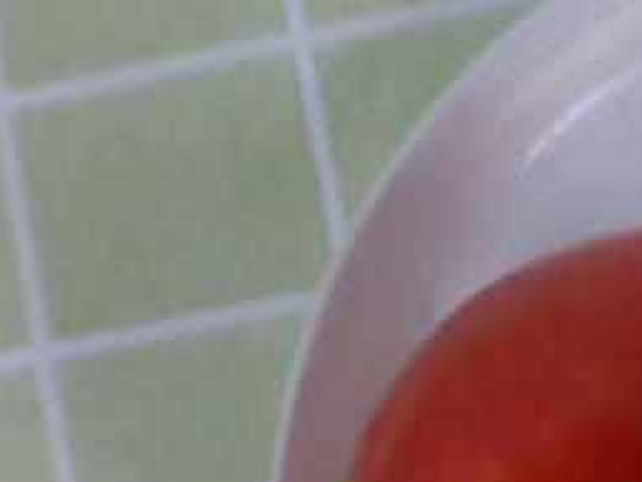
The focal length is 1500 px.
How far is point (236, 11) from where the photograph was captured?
0.285m

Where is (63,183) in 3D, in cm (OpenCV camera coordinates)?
(-4.8, -1.1, 28.6)

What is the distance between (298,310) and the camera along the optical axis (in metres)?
0.271

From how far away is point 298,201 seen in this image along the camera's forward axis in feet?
0.899

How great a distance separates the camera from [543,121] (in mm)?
265

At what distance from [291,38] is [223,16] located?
0.048 ft

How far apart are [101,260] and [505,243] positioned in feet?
0.249

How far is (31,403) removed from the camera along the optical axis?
0.916ft

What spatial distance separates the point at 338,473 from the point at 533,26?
82 millimetres

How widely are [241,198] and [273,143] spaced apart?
1.2 centimetres

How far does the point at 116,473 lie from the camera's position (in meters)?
0.274

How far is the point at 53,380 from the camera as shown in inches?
11.00

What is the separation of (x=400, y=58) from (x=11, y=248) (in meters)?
0.081

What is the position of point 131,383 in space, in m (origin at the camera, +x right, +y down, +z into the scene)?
(-0.035, 0.026, 0.277)

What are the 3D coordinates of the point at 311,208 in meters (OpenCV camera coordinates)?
(-0.002, -0.006, 0.273)

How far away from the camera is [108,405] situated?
0.277 metres

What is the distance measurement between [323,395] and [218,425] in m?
0.028

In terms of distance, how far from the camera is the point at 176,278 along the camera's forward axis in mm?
279
